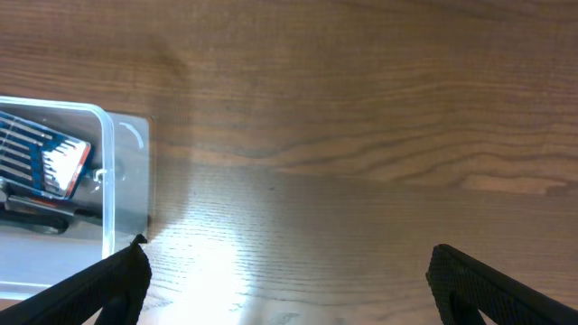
- How far does the TCP still need to travel forward to reach the level of the container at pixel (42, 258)?
- 0.21 metres
- Identify whether the container is left or right of the gripper in the image.
- left
